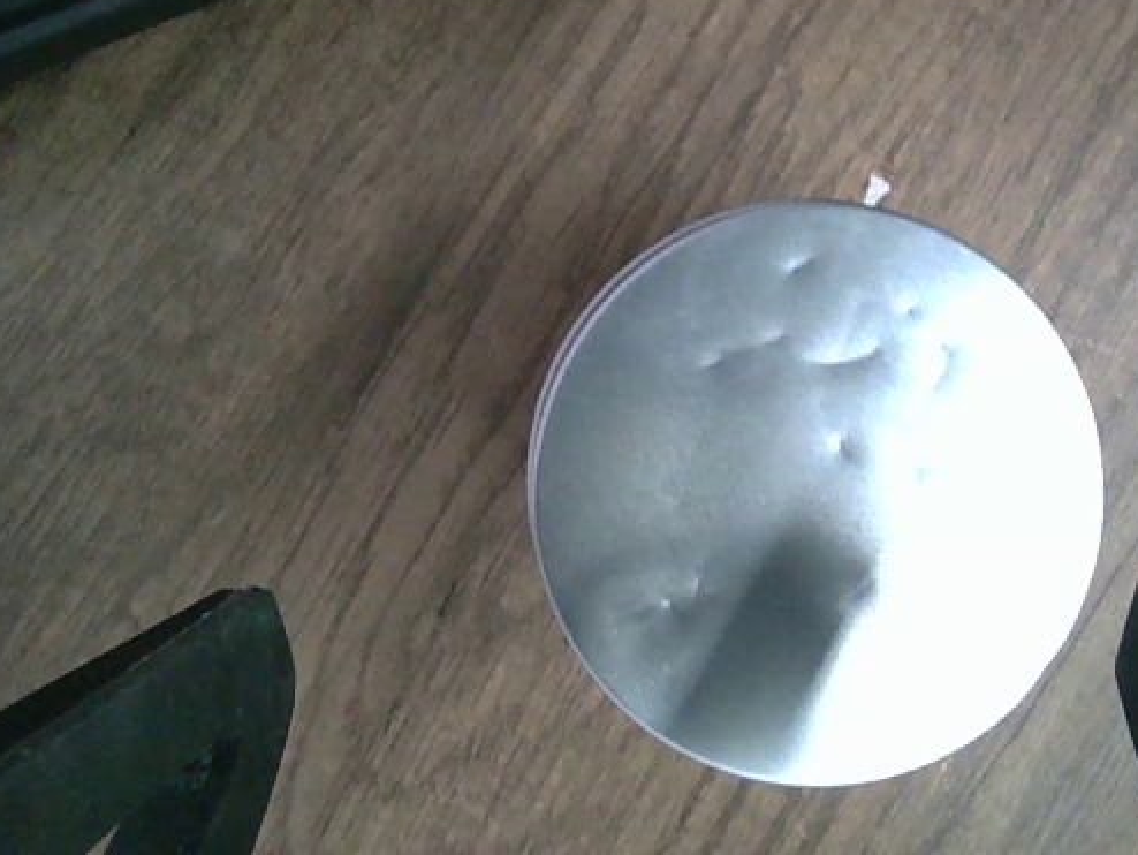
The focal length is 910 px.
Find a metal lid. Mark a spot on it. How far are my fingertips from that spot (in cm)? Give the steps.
Where the fingertips would meet: at (706, 638), depth ~ 9.5 cm
Metal lid: at (816, 462), depth ~ 12.6 cm
Ahead = object depth - fingertip depth = 12.6 - 9.5 = 3.1 cm
Right of the fingertips ~ 1.6 cm
Down from the fingertips ~ -1.4 cm
Total distance = sqrt(ahead**2 + right**2 + down**2) = sqrt(3.1**2 + 1.6**2 + (-1.4)**2) = 3.8 cm
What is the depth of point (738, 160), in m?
0.19
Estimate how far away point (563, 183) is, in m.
0.19
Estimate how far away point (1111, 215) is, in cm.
20.0
